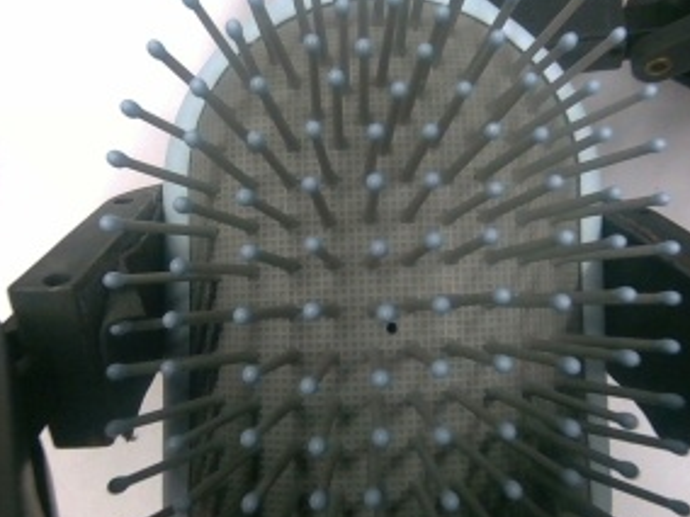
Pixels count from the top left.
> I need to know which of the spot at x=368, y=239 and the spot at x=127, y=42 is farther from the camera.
spot at x=127, y=42
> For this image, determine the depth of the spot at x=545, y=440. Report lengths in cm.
8.8
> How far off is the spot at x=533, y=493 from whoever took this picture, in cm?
8.9
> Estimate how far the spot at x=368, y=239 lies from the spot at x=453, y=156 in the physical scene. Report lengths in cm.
2.2
